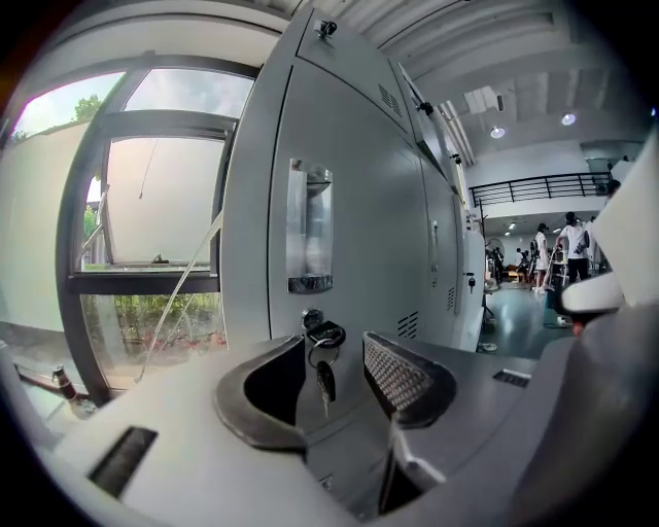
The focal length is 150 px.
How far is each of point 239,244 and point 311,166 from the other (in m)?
0.089

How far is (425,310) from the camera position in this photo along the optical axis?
0.889 feet

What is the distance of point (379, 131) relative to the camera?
18.8 cm

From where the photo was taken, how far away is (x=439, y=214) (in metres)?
0.324

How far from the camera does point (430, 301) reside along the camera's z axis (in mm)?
287

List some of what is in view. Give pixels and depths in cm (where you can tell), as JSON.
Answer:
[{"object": "black-headed key", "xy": [326, 331]}, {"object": "recessed handle", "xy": [308, 226], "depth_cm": 12.2}]

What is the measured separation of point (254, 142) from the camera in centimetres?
9.4

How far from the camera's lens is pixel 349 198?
149 millimetres

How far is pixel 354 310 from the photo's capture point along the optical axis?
0.153m

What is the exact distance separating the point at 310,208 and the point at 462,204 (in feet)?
2.700

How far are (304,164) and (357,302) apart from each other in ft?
0.457

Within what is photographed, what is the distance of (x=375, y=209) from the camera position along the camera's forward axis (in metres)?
0.173

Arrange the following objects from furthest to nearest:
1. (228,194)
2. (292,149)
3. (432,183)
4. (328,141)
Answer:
1. (432,183)
2. (328,141)
3. (292,149)
4. (228,194)

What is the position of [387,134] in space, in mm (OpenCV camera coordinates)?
(90, -205, 201)

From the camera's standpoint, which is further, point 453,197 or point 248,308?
point 453,197

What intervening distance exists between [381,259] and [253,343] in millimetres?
153

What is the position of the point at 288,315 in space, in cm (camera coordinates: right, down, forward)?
(-3.2, 4.1, 11.2)

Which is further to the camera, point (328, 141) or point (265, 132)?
point (328, 141)
